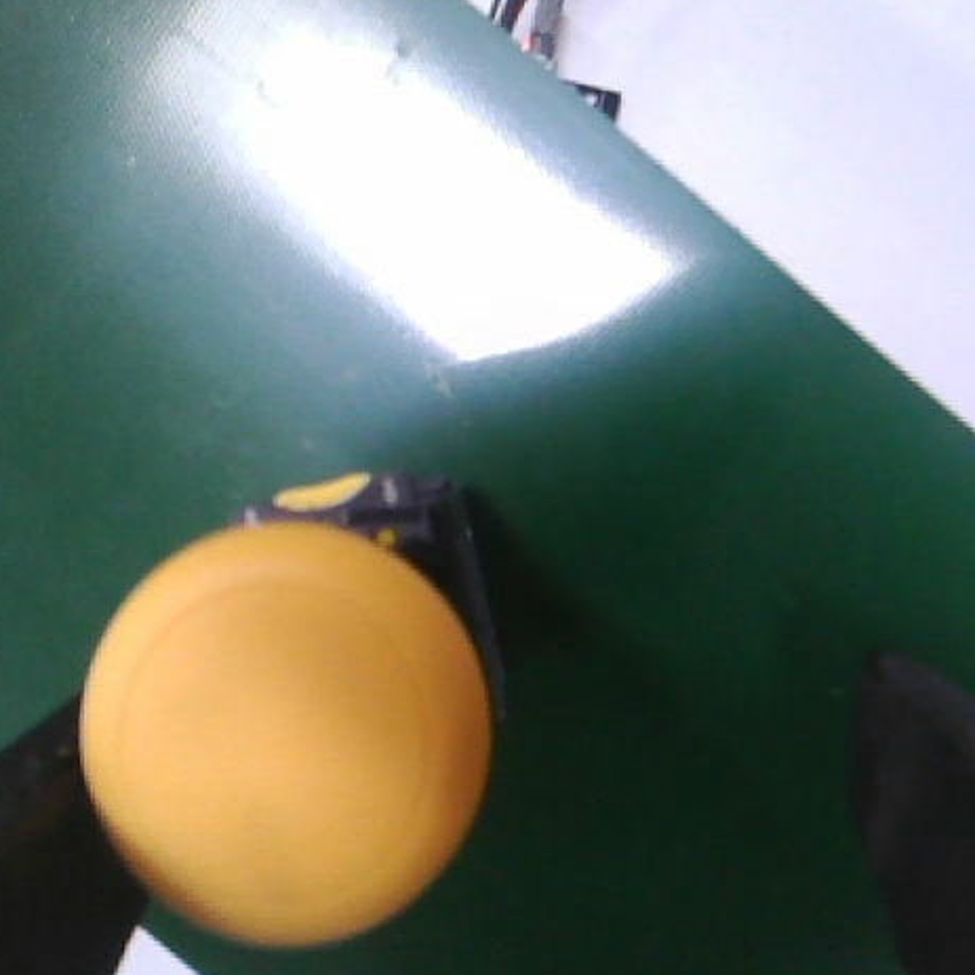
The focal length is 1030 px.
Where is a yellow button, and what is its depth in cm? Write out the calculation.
Pixel: (285, 704)
Edges: (139, 587), (431, 878)
Apparent span = sqrt((431 - 139)^2 + (878 - 587)^2) = 412 px
Physical span: about 3.6 cm
Depth = focal length * physical span / apparent span = 1030 * 3.6 / 412 = 9.0 cm
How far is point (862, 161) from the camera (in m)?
0.230
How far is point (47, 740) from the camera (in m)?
0.095
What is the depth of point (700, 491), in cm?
16.4
